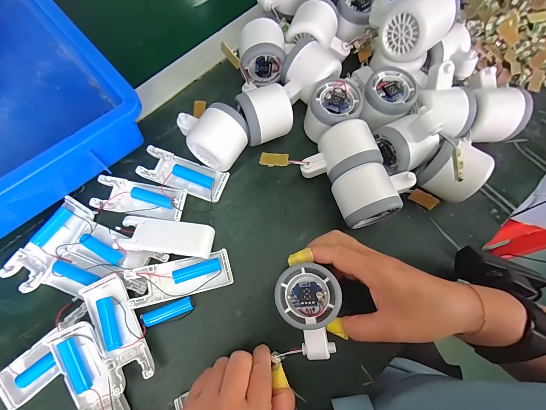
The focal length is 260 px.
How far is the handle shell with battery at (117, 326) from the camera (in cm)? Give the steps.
Opposite edges: (107, 276), (146, 379)
Actual size ≈ 10.9 cm
Apparent size = √((146 − 107)² + (379 − 276)²) = 110 px
Depth = focal length × actual size / apparent size = 260 × 10.9 / 110 = 25.8 cm
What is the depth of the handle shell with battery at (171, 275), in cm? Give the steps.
Opposite edges: (129, 300), (232, 276)
Actual size ≈ 11.3 cm
Apparent size = √((232 − 129)² + (300 − 276)²) = 106 px
Depth = focal length × actual size / apparent size = 260 × 11.3 / 106 = 27.7 cm
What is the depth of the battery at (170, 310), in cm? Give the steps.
Opposite edges: (142, 322), (192, 302)
Actual size ≈ 5.7 cm
Apparent size = √((192 − 142)² + (322 − 302)²) = 54 px
Depth = focal length × actual size / apparent size = 260 × 5.7 / 54 = 27.4 cm
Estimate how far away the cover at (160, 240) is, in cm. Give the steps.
Opposite edges: (117, 240), (211, 251)
Actual size ≈ 10.6 cm
Apparent size = √((211 − 117)² + (251 − 240)²) = 95 px
Depth = focal length × actual size / apparent size = 260 × 10.6 / 95 = 29.0 cm
